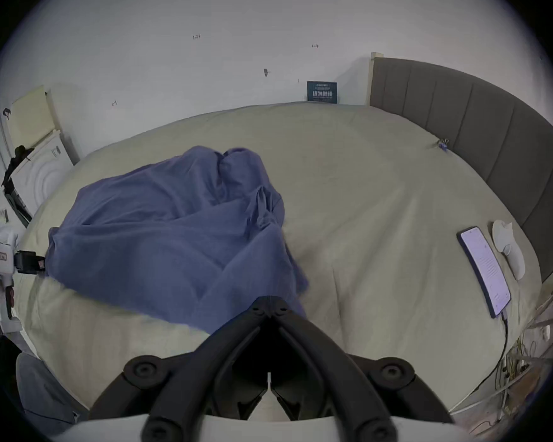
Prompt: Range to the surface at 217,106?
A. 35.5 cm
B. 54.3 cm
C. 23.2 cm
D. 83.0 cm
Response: D

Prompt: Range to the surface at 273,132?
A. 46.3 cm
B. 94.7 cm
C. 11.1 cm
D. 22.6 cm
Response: A

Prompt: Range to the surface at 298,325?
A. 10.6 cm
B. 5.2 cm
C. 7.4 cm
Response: C

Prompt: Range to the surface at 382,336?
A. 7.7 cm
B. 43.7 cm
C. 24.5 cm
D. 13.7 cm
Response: D

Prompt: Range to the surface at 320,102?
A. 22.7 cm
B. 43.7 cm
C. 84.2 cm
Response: C

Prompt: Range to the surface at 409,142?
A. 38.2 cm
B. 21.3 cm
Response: A

